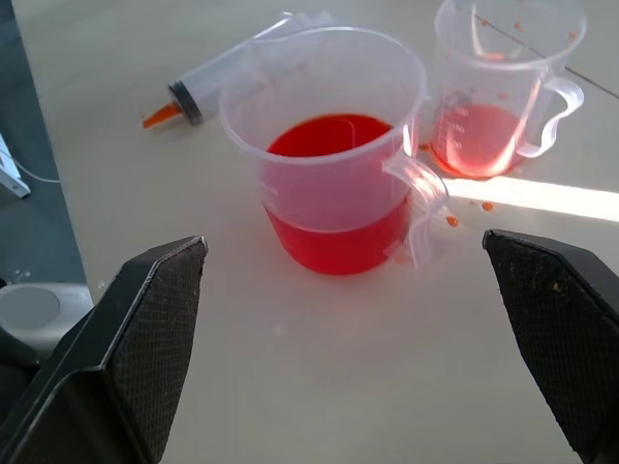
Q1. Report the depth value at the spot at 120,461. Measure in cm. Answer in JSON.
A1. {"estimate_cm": 6.1}

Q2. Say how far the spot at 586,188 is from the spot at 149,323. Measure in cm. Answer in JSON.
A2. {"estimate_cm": 28.9}

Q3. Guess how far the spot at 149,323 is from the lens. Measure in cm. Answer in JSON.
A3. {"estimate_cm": 6.7}

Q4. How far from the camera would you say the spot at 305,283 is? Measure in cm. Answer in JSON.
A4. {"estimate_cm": 25.0}

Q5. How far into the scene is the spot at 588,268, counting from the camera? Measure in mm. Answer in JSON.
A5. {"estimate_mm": 70}

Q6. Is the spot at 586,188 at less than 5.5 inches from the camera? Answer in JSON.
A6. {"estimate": false}

